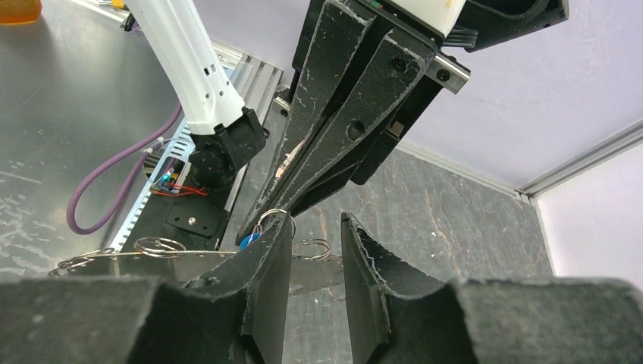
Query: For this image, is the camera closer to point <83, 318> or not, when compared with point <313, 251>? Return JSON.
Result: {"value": true}
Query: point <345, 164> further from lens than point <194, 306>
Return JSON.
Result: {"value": true}
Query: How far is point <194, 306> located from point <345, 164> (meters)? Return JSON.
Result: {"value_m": 0.148}
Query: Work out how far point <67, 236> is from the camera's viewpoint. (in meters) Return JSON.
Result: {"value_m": 0.409}
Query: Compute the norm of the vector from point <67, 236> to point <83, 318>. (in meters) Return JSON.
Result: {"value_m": 0.483}
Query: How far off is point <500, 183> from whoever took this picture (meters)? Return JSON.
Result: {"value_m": 0.840}
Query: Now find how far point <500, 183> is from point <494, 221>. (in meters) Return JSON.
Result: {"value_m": 0.154}
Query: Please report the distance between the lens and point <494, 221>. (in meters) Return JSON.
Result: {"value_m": 0.735}
